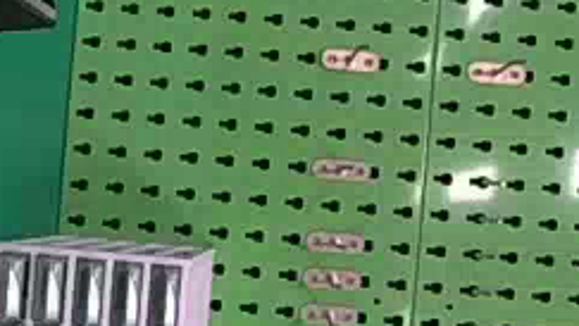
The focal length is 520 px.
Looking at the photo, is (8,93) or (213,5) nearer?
(8,93)

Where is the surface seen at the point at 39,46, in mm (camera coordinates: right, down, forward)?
(-305, -141, 644)

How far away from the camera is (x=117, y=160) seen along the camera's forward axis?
0.716m

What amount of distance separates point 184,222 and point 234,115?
16.3cm

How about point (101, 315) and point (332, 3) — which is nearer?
point (101, 315)

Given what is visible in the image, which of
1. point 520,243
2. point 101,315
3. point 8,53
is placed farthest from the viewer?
point 520,243

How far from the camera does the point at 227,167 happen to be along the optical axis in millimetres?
712

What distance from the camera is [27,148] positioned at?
628 mm

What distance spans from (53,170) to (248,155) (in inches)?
10.24

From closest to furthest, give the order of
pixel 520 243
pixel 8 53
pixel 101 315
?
pixel 101 315 → pixel 8 53 → pixel 520 243

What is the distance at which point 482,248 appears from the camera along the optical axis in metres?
0.691

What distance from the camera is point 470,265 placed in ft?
2.263

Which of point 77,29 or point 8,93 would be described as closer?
point 8,93

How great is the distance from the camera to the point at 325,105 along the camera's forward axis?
2.341 feet

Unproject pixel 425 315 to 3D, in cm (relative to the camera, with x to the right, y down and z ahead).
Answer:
(18.6, 20.9, 68.6)

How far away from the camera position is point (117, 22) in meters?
0.732

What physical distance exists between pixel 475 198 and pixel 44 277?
0.545 m

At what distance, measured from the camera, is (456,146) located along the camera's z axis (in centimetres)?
70.3

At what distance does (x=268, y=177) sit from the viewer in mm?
708

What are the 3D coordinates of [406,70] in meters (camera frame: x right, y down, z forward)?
(0.159, -0.125, 0.711)

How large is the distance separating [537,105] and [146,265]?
549 millimetres

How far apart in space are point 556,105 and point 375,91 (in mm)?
248

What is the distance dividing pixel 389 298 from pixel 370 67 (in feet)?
1.038
